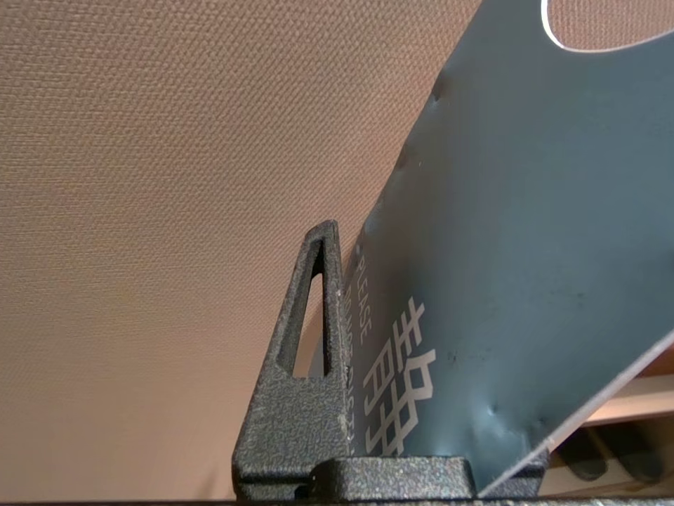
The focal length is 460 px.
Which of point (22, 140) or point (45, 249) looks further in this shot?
point (45, 249)

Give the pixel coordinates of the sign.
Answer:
[571, 211]

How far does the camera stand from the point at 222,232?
162 mm

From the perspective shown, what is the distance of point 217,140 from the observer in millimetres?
139

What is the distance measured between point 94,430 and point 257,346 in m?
0.10

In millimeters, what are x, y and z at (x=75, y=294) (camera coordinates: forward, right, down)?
(168, -99, 16)

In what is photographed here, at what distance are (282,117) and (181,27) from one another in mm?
36

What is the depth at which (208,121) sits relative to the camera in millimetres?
134

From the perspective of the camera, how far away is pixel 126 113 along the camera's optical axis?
0.13 metres

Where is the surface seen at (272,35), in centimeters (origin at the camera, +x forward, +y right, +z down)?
(12.1, -1.7, -5.8)

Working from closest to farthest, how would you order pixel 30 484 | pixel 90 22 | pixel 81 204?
1. pixel 90 22
2. pixel 81 204
3. pixel 30 484

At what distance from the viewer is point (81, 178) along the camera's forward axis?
0.14m

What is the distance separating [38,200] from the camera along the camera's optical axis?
0.462 feet

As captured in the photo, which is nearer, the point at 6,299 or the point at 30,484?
the point at 6,299

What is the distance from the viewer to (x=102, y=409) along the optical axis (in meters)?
0.22

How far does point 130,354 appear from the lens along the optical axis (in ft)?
0.65

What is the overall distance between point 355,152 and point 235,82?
4.4 cm
